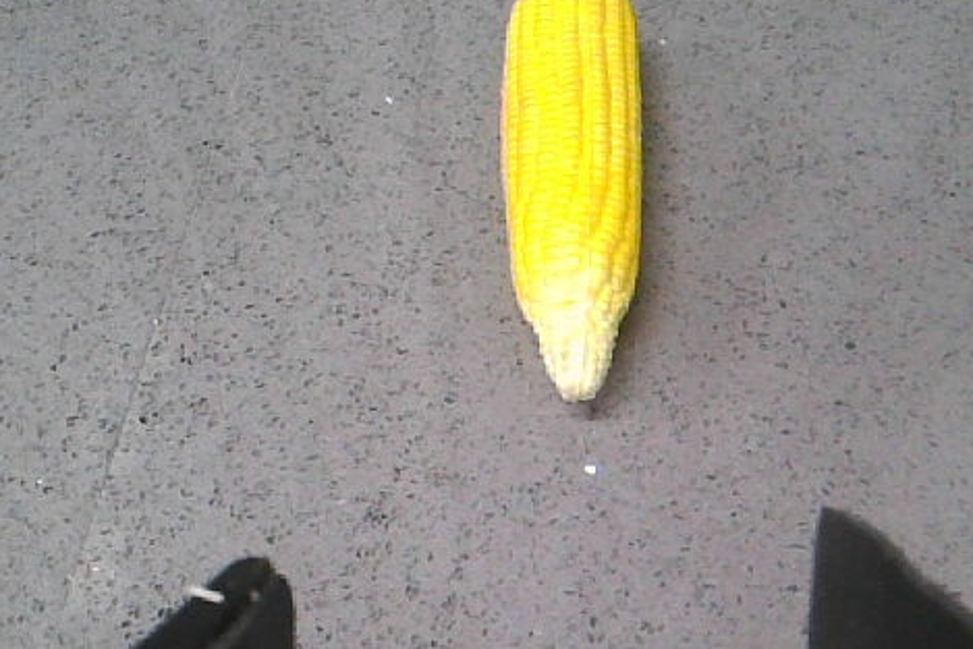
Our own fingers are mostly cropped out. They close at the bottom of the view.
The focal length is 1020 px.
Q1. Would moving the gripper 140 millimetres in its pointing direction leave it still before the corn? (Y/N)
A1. Y.

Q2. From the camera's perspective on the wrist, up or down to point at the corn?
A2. Up.

